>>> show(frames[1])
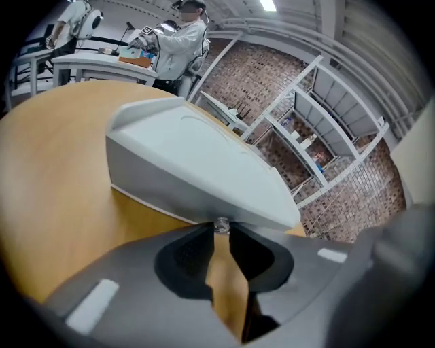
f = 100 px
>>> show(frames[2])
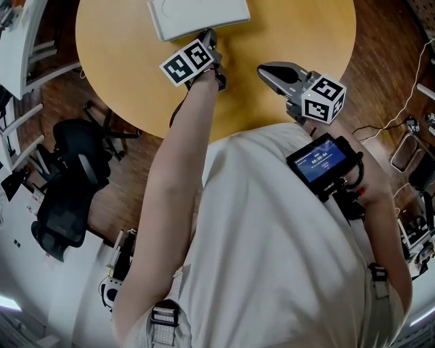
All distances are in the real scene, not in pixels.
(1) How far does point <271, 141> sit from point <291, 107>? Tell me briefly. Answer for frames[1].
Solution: About 0.56 m.
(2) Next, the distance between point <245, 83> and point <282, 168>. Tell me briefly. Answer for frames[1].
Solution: 1.59 m
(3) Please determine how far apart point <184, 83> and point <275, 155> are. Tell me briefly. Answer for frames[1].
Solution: That's roughly 1.46 m.
